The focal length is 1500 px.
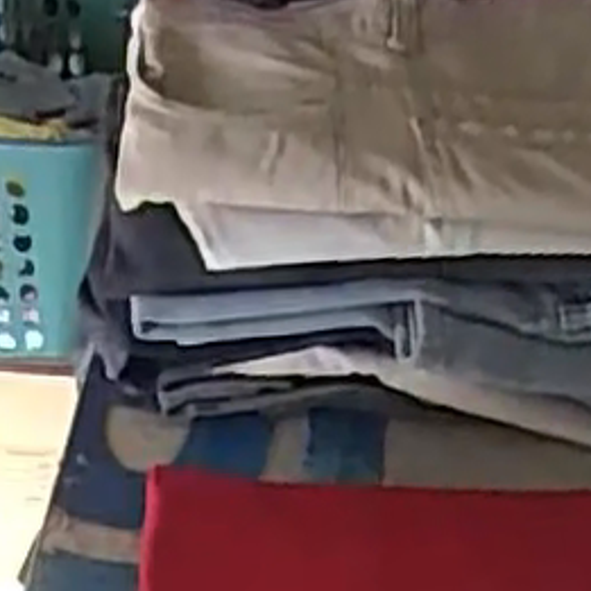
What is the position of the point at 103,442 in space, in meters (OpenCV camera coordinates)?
(-0.113, 0.086, 0.886)

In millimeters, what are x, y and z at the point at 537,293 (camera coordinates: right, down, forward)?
(140, -1, 863)

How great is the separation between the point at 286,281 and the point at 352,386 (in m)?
0.091

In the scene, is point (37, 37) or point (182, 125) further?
point (37, 37)

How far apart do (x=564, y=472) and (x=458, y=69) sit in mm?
253

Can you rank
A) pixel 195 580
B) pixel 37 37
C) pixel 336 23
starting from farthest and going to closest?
pixel 37 37 > pixel 336 23 > pixel 195 580

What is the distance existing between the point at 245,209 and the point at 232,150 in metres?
0.033

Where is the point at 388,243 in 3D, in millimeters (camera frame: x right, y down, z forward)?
(51, -29, 826)

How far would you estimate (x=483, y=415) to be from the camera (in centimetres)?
89.7

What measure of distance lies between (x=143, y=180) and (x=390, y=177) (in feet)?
0.428

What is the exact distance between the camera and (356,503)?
840mm

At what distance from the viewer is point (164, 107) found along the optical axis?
82.0 centimetres

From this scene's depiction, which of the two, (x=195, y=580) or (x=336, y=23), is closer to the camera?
(x=195, y=580)

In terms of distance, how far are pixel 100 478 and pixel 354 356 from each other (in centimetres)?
16.4

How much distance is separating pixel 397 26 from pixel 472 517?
28.4 centimetres

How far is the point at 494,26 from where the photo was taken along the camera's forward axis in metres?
0.888

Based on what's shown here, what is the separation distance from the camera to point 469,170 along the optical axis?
83.2cm

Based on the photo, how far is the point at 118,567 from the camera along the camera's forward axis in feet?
2.613

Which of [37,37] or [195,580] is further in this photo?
[37,37]

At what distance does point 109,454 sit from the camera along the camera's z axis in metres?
0.883

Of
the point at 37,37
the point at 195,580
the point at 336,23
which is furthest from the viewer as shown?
the point at 37,37

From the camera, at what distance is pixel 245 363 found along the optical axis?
87.6cm

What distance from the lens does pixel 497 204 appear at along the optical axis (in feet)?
2.708
